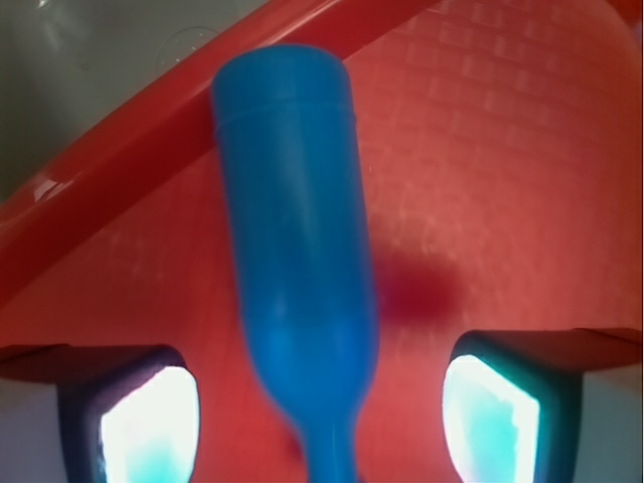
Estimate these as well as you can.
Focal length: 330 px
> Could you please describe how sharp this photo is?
Soft and slightly blurry
> Distance from camera: which is greater, the blue bottle located at [291, 242] or the spot at pixel [554, 307]?
The spot at pixel [554, 307]
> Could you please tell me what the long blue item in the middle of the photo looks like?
It looks like a smooth, plain bottle-shaped object with a narrow neck.
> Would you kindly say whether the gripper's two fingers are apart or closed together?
The two fingers are apart, with a wide gap between them.
> Checking: how far is the spot at pixel [450, 321] from my camera right now?
~13 centimetres
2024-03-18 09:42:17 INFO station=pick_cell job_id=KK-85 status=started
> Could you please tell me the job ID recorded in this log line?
KK-85
